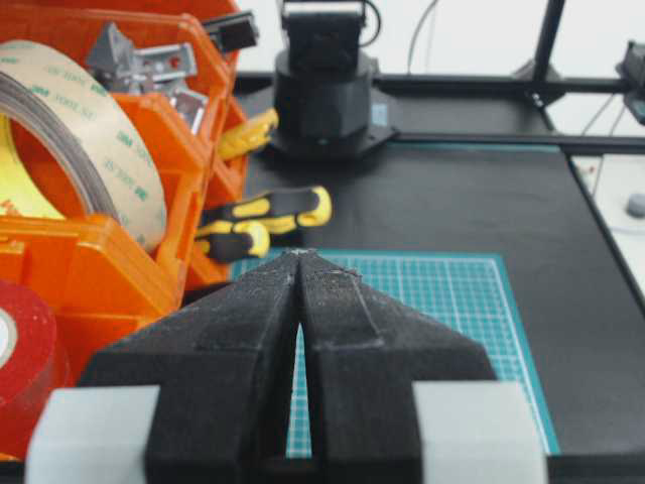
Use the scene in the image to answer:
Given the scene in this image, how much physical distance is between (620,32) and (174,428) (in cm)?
223.1

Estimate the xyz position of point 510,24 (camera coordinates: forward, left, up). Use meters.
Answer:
(1.850, -0.578, 0.618)

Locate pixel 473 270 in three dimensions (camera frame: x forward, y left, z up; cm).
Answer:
(65.7, -16.6, -3.3)

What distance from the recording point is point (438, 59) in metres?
1.91

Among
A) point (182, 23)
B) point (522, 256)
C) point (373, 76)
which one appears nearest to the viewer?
point (182, 23)

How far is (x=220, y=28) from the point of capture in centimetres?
43.8

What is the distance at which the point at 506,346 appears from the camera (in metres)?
0.58

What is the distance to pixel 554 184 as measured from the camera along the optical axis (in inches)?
30.83

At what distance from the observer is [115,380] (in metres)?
0.07

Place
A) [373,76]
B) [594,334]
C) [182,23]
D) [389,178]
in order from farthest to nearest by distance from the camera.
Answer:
[373,76] > [389,178] > [594,334] > [182,23]

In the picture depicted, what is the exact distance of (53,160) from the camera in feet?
1.10

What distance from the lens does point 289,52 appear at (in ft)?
2.59

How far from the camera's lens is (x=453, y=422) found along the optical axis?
0.07 meters

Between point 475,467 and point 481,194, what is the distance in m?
0.73

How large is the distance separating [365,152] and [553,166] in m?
0.24

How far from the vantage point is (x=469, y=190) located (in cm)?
76.9

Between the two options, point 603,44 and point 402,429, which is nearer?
point 402,429

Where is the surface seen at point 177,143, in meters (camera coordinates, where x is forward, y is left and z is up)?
(0.331, 0.069, 0.049)

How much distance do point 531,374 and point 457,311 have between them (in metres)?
0.09

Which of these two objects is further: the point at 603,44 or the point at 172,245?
the point at 603,44

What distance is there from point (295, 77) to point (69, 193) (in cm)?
47.9

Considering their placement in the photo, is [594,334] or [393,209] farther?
[393,209]
